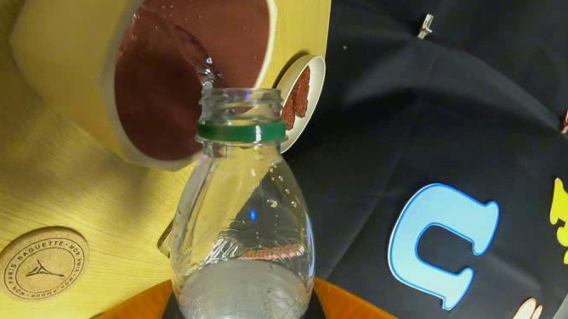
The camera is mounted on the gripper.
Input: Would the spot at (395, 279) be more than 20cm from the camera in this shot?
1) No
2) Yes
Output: 2
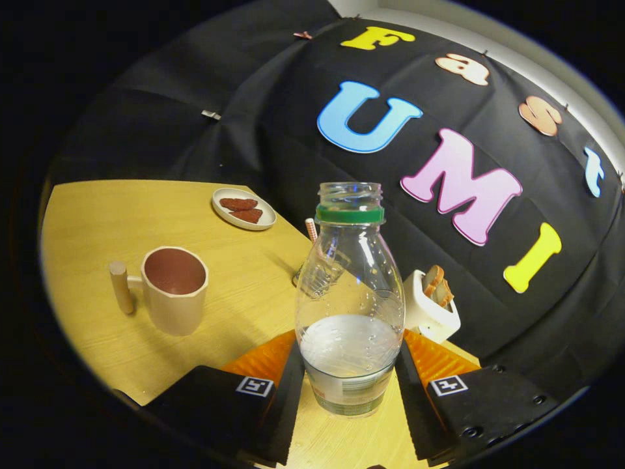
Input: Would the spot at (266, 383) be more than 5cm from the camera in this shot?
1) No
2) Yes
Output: 2
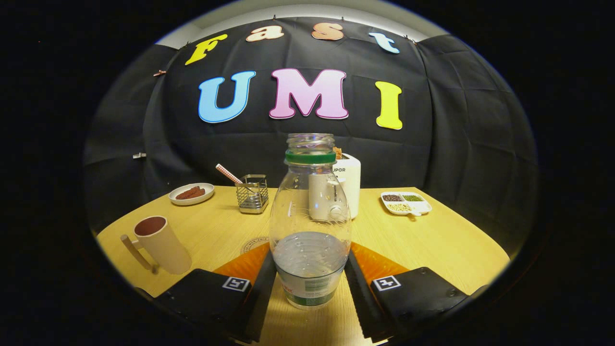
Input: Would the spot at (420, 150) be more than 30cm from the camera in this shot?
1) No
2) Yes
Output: 2
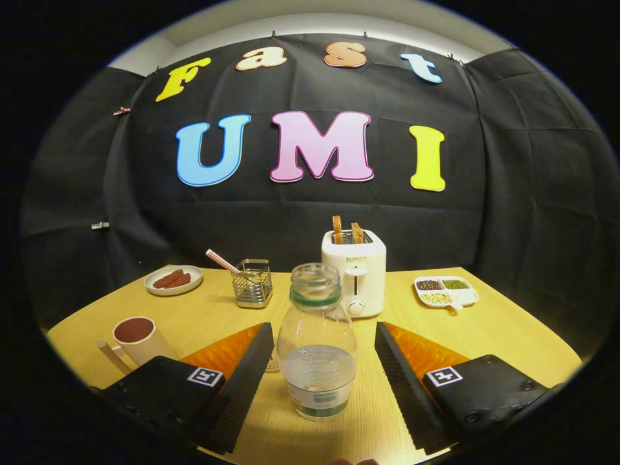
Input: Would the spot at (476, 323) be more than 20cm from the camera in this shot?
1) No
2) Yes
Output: 2
